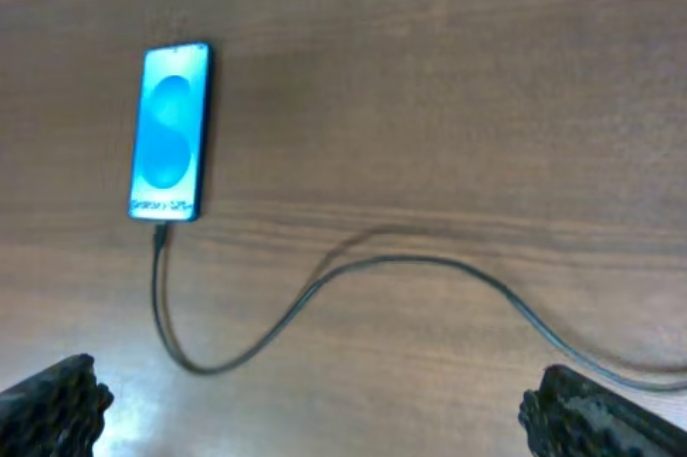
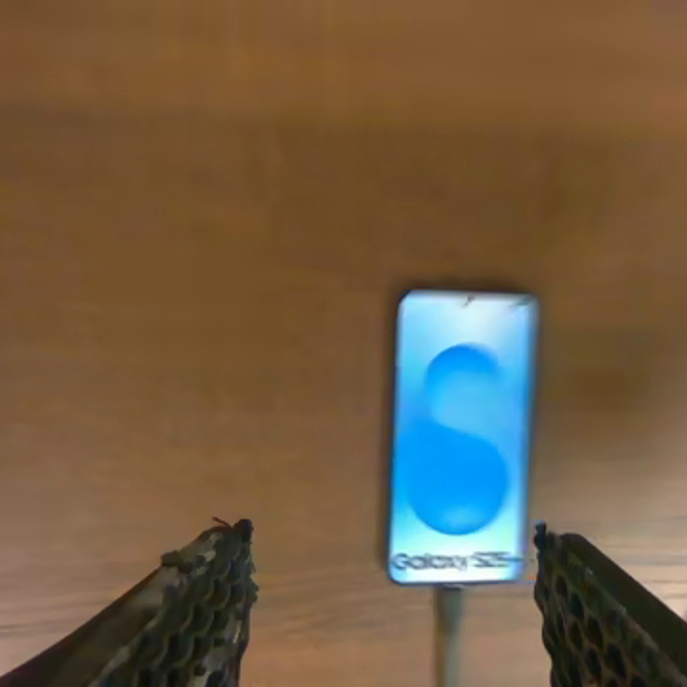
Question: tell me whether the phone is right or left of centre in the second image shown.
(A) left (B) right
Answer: (B) right

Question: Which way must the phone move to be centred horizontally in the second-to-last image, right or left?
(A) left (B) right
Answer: (B) right

